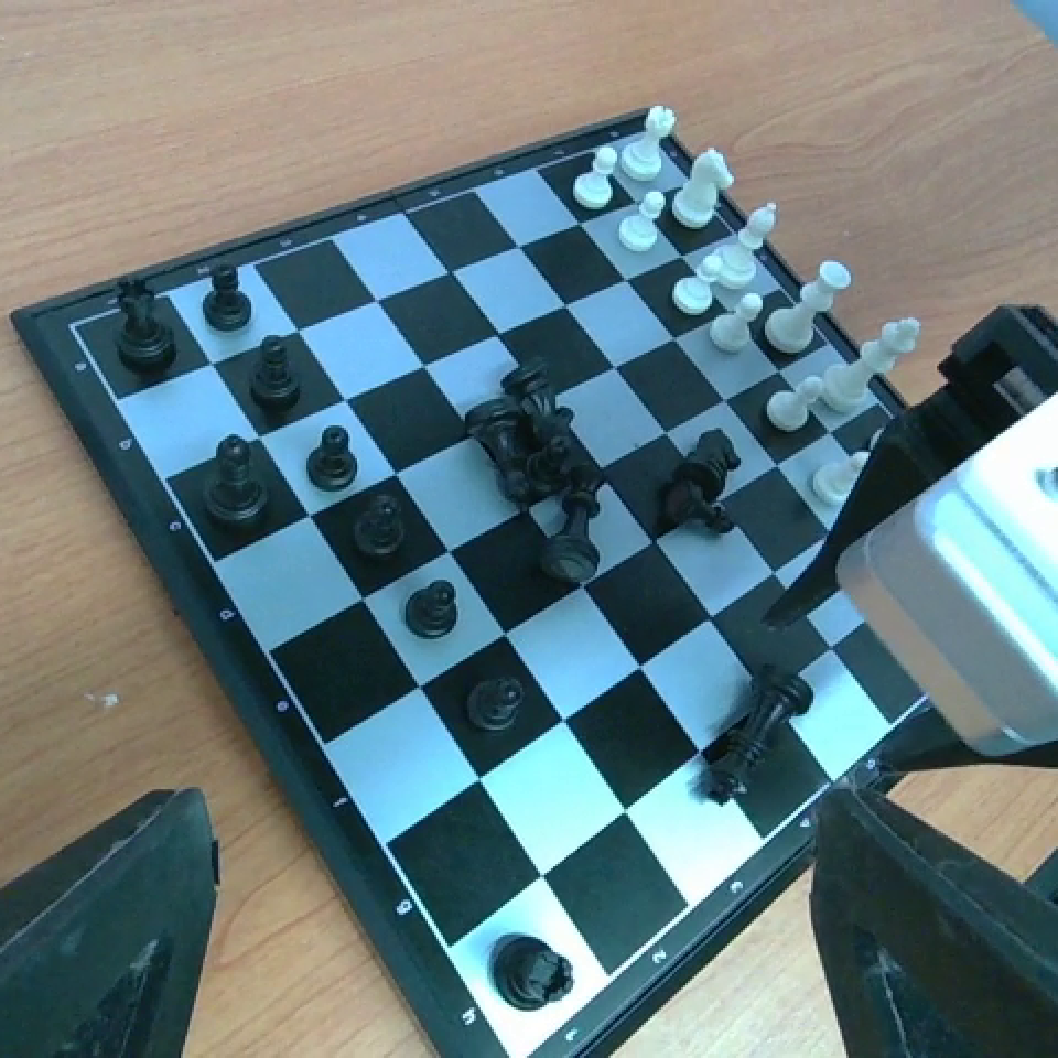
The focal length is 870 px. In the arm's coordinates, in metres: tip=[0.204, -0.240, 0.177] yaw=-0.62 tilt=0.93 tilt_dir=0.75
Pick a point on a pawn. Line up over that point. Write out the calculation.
Pawn: at (640, 225)
Going straight down, the gripper lands at: (365, 912)
Error right in the image ~ 0.088 m
Error up in the image ~ 0.253 m
Image right, in the arm's axes = (cos(yaw), sin(yaw)) = (cos(-0.62), sin(-0.62)) = (0.814, -0.581)
Image up, in the arm's axes = (-sin(yaw), cos(yaw)) = (0.581, 0.814)
Move = error right * image right + error up * image up = 0.088 * (0.814, -0.581) + 0.253 * (0.581, 0.814) = (0.219, 0.155) m
Target = tip + move = (0.204, -0.240) + (0.219, 0.155) = (0.423, -0.085) m
Distance to move = sqrt(0.219**2 + 0.155**2) = 0.268 m
Lined up to begin with (within 0.02 m)? 0.268 >= 0.02, so no
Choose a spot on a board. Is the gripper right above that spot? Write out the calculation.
Board: at (567, 827)
Going straight down, the gripper lands at: (365, 912)
Error right in the image ~ 0.056 m
Error up in the image ~ 0.024 m
Image right, in the arm's axes = (cos(yaw), sin(yaw)) = (cos(-0.62), sin(-0.62)) = (0.814, -0.581)
Image up, in the arm's axes = (-sin(yaw), cos(yaw)) = (0.581, 0.814)
Move = error right * image right + error up * image up = 0.056 * (0.814, -0.581) + 0.024 * (0.581, 0.814) = (0.060, -0.013) m
Target = tip + move = (0.204, -0.240) + (0.060, -0.013) = (0.264, -0.253) m
Distance to move = sqrt(0.060**2 + (-0.013)**2) = 0.061 m
Lined up (within 0.02 m)? 0.061 >= 0.02, so no
